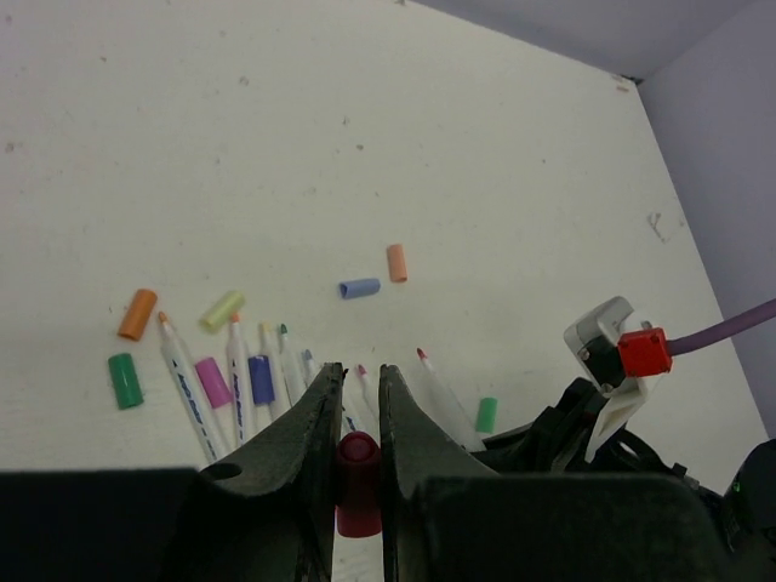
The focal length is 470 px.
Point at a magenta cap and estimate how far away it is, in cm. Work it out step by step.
Pixel: (211, 376)
Endpoints: (202, 360), (223, 404)
Apparent size = √((223 - 202)² + (404 - 360)²) = 49 px
True size ≈ 3.0 cm
Depth = focal length × true size / apparent size = 470 × 3.0 / 49 = 28.8 cm
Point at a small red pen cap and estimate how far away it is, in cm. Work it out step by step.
Pixel: (357, 461)
Endpoints: (356, 432), (358, 537)
Apparent size = √((358 - 356)² + (537 - 432)²) = 105 px
True size ≈ 2.7 cm
Depth = focal length × true size / apparent size = 470 × 2.7 / 105 = 12.1 cm
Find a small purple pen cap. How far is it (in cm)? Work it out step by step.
Pixel: (260, 363)
Endpoints: (257, 355), (264, 403)
Apparent size = √((264 - 257)² + (403 - 355)²) = 49 px
True size ≈ 3.1 cm
Depth = focal length × true size / apparent size = 470 × 3.1 / 49 = 29.7 cm
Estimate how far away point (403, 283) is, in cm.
39.6
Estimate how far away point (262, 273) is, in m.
0.34
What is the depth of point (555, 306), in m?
0.48
